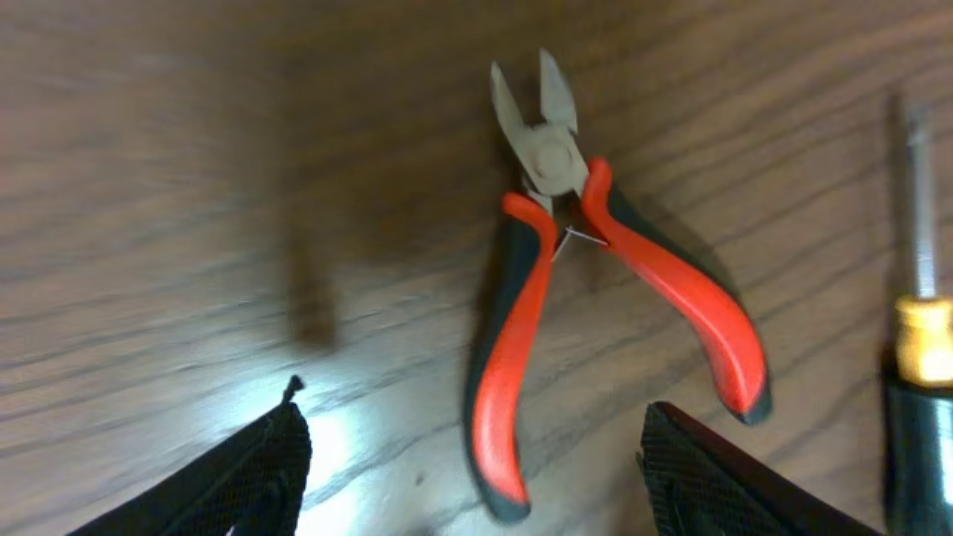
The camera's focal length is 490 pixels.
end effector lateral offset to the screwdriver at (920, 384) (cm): right: 12.1
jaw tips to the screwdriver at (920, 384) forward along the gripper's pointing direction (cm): 3.3
